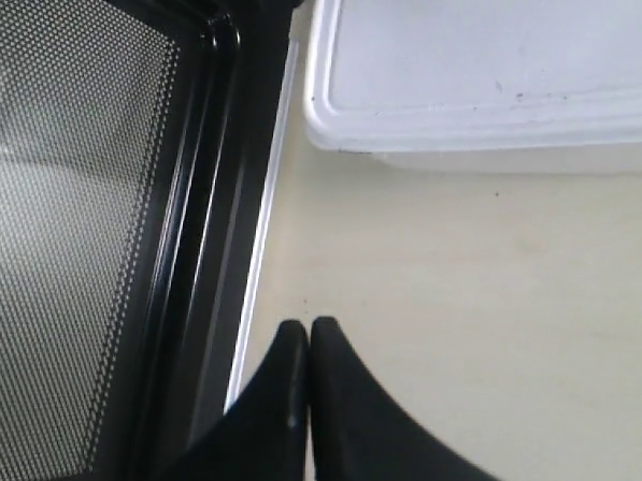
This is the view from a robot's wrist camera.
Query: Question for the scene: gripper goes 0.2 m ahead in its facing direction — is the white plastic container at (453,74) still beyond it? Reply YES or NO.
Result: NO.
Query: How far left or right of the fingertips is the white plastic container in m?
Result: Right by 0.055 m.
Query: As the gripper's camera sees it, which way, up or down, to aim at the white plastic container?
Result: Up.
